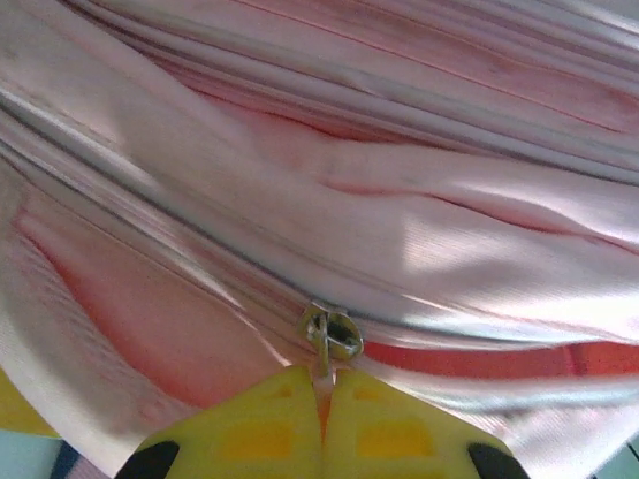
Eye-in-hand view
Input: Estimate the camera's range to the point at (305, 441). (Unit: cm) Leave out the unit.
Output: 6.6
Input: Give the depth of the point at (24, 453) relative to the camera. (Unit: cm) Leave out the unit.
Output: 20.6
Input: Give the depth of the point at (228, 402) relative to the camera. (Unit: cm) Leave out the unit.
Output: 7.7
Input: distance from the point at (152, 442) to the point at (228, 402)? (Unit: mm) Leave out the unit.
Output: 15
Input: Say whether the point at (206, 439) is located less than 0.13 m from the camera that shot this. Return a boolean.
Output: true
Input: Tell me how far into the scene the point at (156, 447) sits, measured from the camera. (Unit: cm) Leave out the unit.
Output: 6.4
